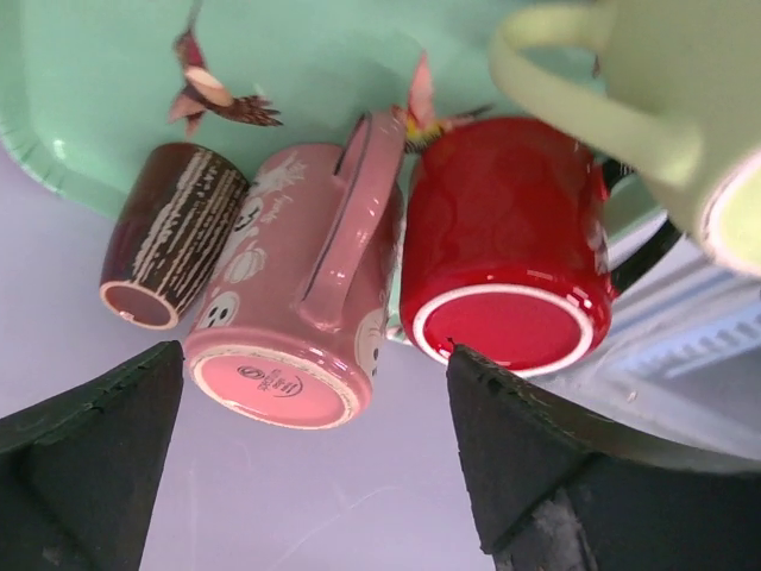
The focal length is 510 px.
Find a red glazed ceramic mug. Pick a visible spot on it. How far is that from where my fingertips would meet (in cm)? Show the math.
Where the fingertips would meet: at (312, 355), depth ≈ 14.9 cm
Red glazed ceramic mug: at (511, 286), depth ≈ 18.2 cm
Ahead = object depth - fingertip depth = 18.2 - 14.9 = 3.3 cm
Right of the fingertips ≈ 7.1 cm
Down from the fingertips ≈ -2.0 cm
Total distance = √(ahead² + right² + down²) = √(3.3² + 7.1² + (-2.0)²) = 8.1 cm
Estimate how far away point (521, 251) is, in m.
0.18
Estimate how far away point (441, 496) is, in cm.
32.7
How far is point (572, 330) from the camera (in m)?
0.19
